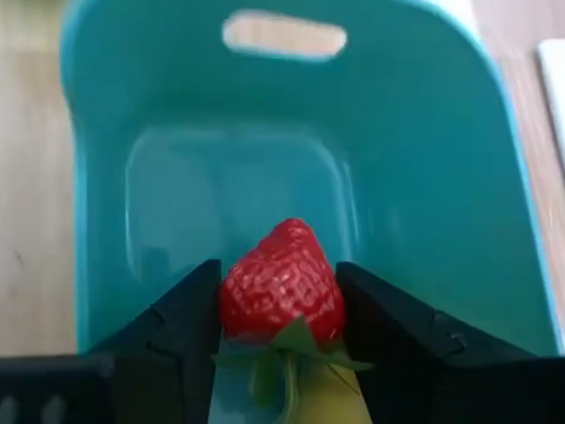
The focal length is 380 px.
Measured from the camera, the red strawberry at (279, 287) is 8 centimeters away.
